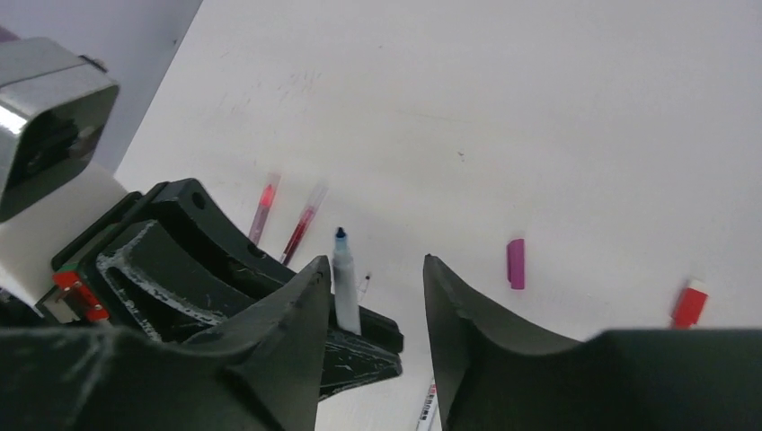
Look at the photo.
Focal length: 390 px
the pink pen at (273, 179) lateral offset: 12.4 cm to the left
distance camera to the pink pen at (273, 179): 45.0 cm
